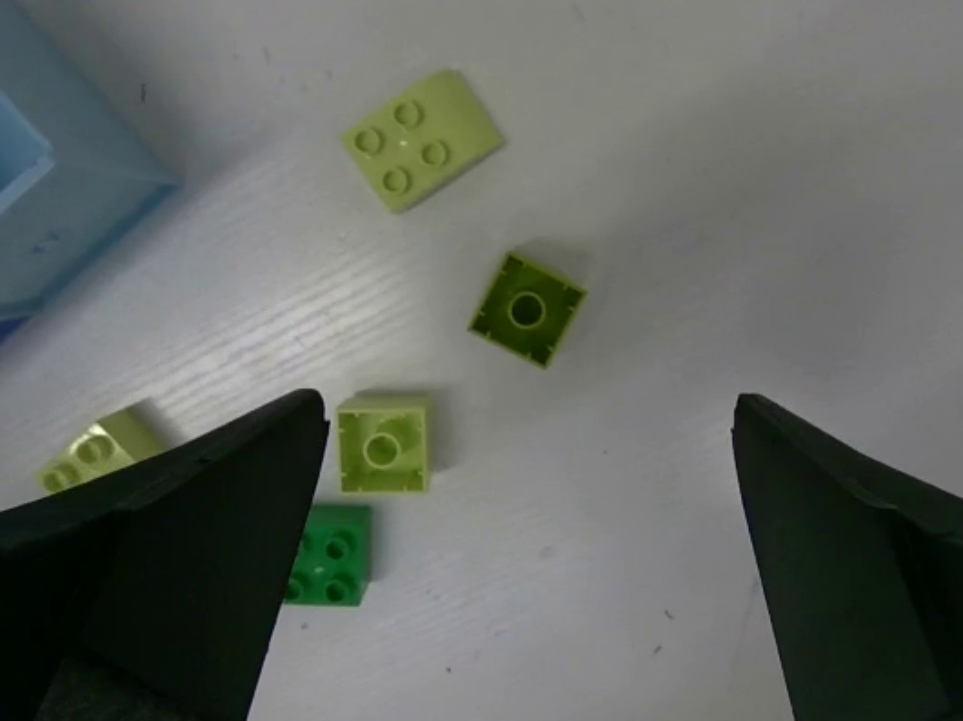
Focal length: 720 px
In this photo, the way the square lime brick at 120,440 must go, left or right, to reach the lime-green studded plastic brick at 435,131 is right.
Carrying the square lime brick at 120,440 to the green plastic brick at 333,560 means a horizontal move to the right in the frame.
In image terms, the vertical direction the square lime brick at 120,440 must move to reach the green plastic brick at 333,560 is down.
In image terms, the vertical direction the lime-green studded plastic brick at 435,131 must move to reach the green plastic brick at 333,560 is down.
